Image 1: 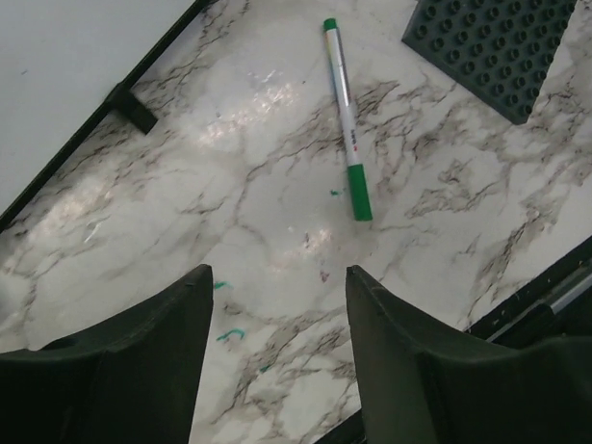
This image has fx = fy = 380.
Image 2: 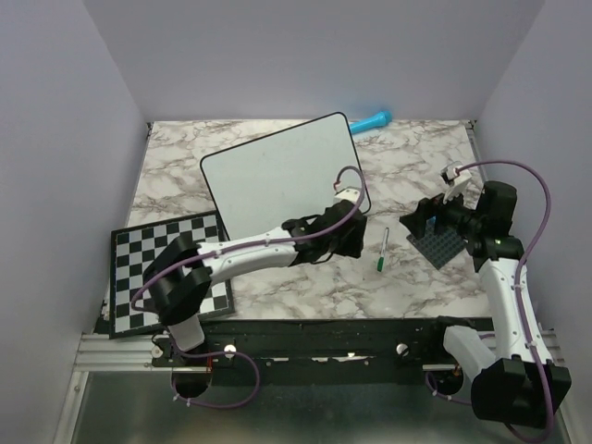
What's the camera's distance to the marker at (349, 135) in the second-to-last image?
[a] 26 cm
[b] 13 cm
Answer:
[a]
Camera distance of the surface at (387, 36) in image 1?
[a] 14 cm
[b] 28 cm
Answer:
[b]
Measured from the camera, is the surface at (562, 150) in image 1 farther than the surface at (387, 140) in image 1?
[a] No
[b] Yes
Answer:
[b]
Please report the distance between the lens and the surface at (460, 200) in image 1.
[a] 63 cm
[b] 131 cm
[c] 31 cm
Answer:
[c]
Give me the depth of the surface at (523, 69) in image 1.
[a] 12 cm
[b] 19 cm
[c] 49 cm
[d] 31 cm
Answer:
[d]
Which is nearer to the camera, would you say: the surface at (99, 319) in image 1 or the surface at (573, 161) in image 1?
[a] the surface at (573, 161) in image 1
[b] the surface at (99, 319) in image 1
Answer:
[b]
